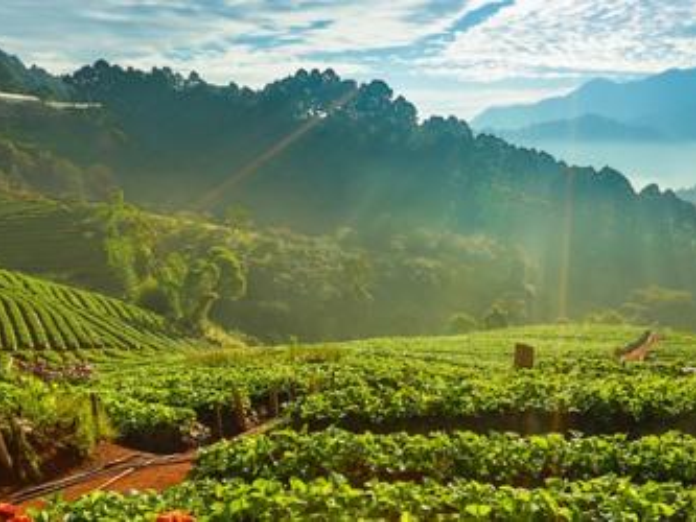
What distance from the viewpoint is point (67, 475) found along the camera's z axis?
1458cm

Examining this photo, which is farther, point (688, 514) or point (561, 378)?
point (561, 378)

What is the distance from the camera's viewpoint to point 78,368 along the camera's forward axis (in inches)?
2021

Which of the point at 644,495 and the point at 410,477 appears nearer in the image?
the point at 644,495

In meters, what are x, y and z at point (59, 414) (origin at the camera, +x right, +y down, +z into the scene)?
(-5.33, 2.87, 15.12)

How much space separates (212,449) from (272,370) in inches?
451

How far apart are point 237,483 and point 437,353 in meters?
33.3

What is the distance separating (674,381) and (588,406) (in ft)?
18.0

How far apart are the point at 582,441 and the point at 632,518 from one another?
14.5 ft

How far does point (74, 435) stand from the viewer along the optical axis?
49.4ft

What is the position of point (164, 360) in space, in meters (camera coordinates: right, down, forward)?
(-12.36, 6.76, 54.39)

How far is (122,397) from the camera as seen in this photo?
18.5 m

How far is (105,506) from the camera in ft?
33.9

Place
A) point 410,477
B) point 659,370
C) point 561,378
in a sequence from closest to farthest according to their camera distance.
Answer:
point 410,477 < point 561,378 < point 659,370

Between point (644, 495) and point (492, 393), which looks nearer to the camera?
point (644, 495)

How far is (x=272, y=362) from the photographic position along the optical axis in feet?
103

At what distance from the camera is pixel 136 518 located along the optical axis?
31.9 feet

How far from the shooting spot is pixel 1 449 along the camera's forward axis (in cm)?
1382

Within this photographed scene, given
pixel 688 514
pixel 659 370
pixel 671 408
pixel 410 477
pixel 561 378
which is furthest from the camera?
pixel 659 370

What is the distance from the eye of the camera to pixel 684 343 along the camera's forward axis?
169 ft

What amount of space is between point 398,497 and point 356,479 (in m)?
2.96

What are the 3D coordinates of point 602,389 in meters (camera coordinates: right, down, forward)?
(6.10, 3.08, 18.11)

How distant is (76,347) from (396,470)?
206 ft
